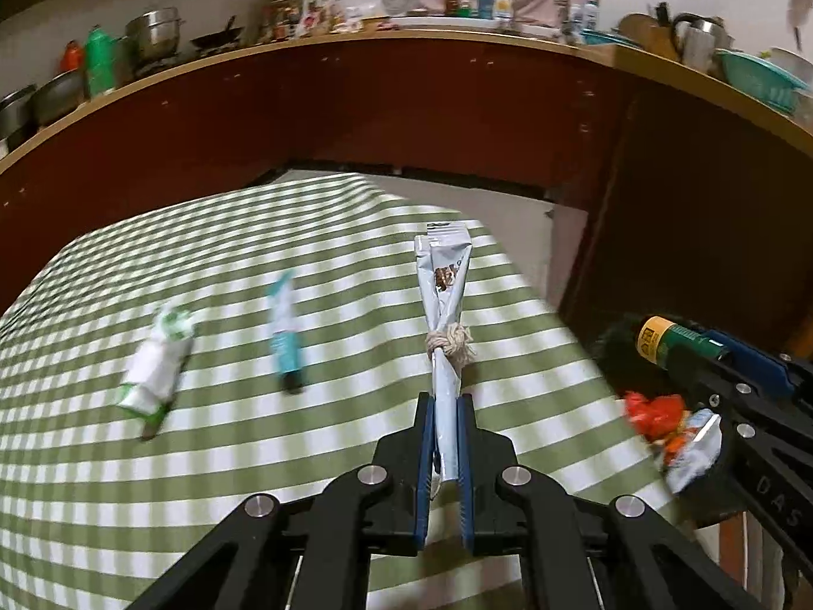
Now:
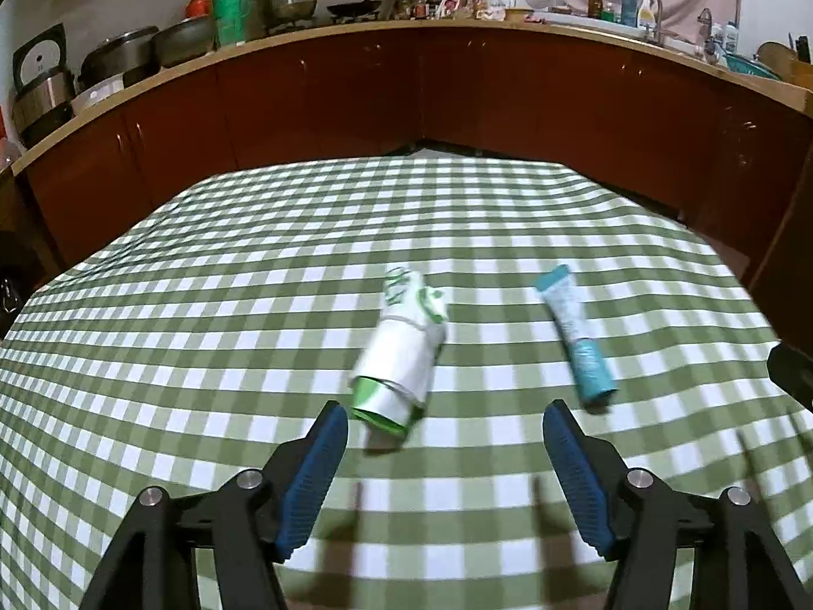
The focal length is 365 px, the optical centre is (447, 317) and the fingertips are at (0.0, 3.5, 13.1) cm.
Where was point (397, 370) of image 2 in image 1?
[143, 377]
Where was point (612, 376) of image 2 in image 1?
[304, 362]
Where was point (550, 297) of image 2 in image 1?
[274, 302]
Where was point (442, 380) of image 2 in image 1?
[186, 382]
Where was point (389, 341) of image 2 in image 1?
[140, 358]
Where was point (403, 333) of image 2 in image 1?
[149, 350]
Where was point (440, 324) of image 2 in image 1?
[183, 339]
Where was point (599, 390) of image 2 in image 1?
[279, 374]
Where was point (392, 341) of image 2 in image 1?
[142, 357]
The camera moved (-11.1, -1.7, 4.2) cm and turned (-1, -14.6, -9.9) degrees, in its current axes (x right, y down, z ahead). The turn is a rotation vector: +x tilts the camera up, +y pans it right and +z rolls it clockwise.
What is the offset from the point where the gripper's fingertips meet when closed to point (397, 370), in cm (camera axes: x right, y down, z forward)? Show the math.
Same point in image 1: (143, 377)
Lens distortion: too large to triangulate
Depth by eye ≈ 14.6 cm
Right of the camera = (x - centre x) * depth / focal length = (397 - 447) * 14.6 / 365 = -2.0 cm
Down from the camera = (y - centre y) * depth / focal length = (370 - 317) * 14.6 / 365 = 2.1 cm
From the fingertips = (right, down, depth) - fingertips = (-2.0, 2.1, 14.6) - (0.0, 3.5, 13.1) = (-2.0, -1.4, 1.5) cm
Between the fingers? no
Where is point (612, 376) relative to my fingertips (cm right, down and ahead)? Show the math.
Same point in image 1: (304, 362)
Lens distortion: too large to triangulate
Depth by eye ≈ 15.3 cm
Right of the camera ≈ 7.5 cm
Down from the camera ≈ 2.7 cm
From the fingertips = (right, down, depth) - fingertips = (7.5, 2.7, 15.3) - (0.0, 3.5, 13.1) = (7.5, -0.8, 2.2) cm
Between the fingers? no
